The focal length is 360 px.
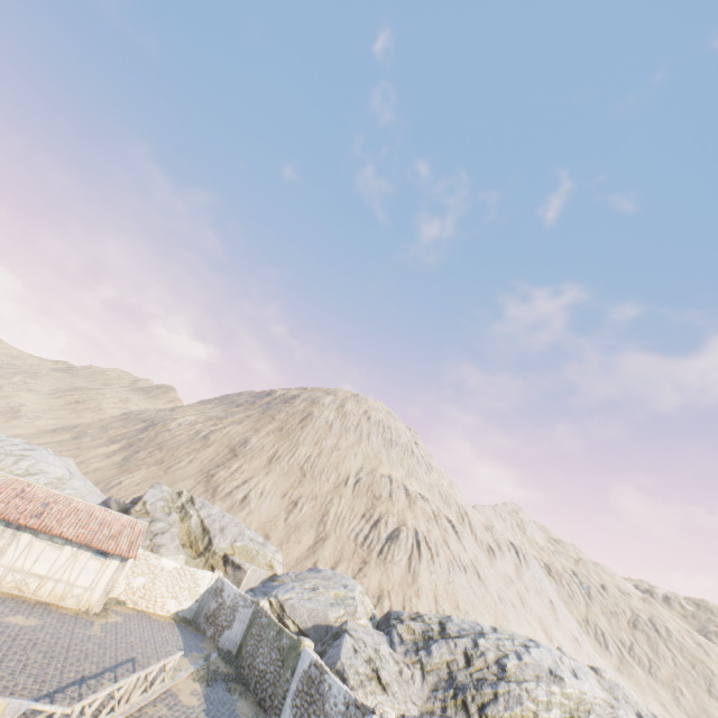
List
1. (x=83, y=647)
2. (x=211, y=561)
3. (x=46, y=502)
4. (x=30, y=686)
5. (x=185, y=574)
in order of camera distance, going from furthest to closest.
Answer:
(x=211, y=561), (x=185, y=574), (x=46, y=502), (x=83, y=647), (x=30, y=686)

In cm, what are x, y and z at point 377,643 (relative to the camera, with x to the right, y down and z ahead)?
(100, 1539, 1942)

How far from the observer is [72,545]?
65.0 feet

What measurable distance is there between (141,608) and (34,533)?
338 inches

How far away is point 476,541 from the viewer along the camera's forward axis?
7100 centimetres

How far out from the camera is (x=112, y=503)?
105ft

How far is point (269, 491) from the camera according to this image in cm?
5628

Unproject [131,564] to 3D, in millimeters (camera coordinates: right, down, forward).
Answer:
(-14832, 13440, 23438)

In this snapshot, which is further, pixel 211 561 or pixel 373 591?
pixel 373 591

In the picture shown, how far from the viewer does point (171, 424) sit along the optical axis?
242 ft

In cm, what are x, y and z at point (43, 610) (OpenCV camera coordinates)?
(-1556, 1241, 1769)

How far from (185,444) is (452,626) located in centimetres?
5662

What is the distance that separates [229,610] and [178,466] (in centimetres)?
4102

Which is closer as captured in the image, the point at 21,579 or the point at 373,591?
the point at 21,579

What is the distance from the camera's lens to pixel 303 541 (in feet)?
157

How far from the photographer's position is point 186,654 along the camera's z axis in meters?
19.2

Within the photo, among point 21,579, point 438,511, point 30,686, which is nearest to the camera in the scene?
point 30,686

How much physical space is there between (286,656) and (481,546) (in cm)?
6384

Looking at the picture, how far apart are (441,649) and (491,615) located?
3628 centimetres

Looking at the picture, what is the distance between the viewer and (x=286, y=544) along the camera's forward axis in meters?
46.5

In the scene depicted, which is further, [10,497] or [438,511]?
[438,511]

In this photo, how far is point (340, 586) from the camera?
88.1ft

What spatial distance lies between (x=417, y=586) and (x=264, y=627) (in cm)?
3077
